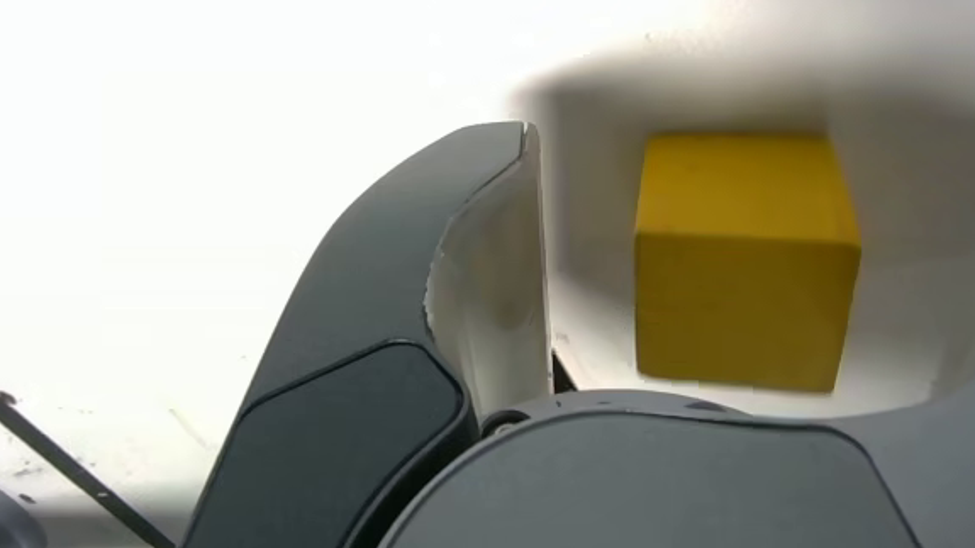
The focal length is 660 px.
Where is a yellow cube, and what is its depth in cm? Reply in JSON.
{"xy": [745, 236], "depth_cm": 11.7}
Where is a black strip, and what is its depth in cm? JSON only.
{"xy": [36, 440], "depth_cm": 31.5}
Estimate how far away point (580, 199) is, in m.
0.171
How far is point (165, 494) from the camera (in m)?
0.318
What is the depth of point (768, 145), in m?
0.146
